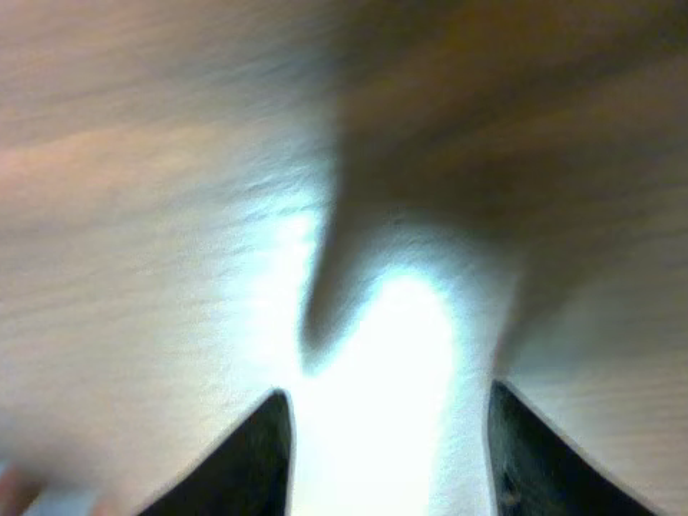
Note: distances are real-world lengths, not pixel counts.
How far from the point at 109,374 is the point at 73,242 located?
0.129 feet

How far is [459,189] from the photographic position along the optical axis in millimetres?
81

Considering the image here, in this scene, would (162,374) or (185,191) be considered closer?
(185,191)

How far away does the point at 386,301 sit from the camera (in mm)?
96

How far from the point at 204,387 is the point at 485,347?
0.233 feet

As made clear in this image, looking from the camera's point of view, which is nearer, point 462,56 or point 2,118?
point 462,56

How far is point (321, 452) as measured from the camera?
0.410 ft

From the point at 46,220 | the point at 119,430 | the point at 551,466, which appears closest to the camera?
the point at 551,466

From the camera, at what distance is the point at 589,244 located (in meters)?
0.08

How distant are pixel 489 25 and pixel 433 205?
0.099ft

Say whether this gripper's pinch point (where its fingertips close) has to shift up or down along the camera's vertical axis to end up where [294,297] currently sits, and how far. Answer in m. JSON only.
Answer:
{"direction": "up", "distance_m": 0.026}

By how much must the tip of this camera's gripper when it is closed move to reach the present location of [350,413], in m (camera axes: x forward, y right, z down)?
(0.020, -0.005, 0.004)

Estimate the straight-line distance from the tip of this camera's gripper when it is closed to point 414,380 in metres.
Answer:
0.01

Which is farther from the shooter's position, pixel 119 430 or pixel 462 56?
pixel 119 430

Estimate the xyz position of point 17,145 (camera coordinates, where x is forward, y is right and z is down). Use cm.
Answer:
(9.6, -6.4, -2.2)

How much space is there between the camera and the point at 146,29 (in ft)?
0.26

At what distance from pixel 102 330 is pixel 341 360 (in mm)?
60

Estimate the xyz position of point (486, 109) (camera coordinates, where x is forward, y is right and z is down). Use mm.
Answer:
(73, 23, -24)

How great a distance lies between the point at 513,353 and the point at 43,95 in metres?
0.10

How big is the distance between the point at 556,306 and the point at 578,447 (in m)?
0.04

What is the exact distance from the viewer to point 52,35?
0.08 meters

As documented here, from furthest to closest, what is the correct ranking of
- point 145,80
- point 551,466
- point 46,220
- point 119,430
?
point 119,430
point 46,220
point 145,80
point 551,466

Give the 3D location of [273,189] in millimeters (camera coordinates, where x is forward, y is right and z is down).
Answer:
(89, -13, -13)

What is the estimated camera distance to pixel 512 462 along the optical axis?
2.79 inches

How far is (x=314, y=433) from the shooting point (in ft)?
0.40

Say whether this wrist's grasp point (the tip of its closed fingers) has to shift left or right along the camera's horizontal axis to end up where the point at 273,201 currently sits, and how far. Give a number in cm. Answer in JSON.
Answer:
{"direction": "left", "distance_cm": 2.0}

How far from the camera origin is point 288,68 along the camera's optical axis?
0.252 ft
